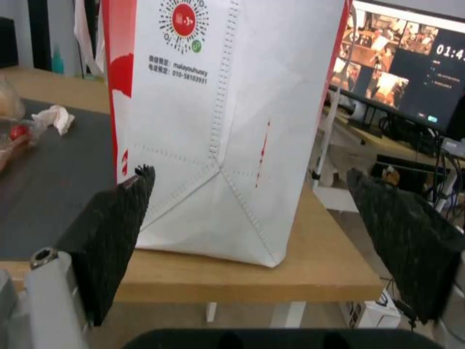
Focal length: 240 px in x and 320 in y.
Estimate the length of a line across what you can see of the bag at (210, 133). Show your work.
Physical size ≈ 21.9 cm
Edges: (114, 133), (315, 133)
Size in the image = 315 − 114 = 201 px
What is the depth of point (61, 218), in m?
0.296
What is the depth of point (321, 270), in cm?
32.1
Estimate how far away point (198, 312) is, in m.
1.169
